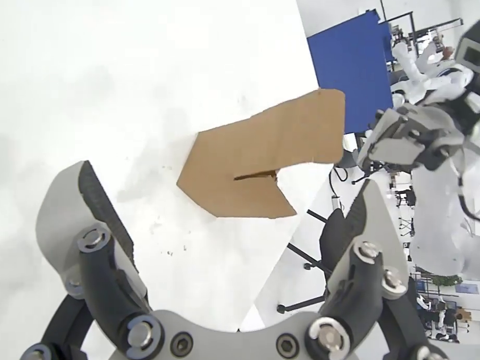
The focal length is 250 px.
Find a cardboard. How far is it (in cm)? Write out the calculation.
Position in the image: (229, 173)
Edge pixels: (252, 116), (288, 215)
Apparent size = √((288 − 252)² + (215 − 116)²) = 105 px
Real size ≈ 10.7 cm
Depth = focal length × real size / apparent size = 250 × 10.7 / 105 = 25.5 cm
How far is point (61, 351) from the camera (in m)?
0.069
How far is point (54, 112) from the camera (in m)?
0.192
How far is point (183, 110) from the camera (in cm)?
30.2
